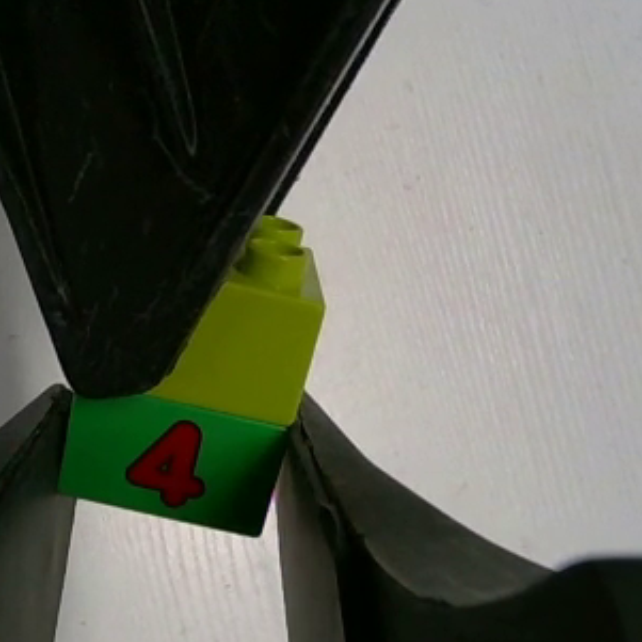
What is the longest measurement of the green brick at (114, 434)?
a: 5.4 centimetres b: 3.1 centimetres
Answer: b
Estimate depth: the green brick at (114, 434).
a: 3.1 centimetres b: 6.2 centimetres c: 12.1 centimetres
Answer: c
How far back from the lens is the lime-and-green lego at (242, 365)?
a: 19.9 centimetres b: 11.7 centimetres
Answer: b
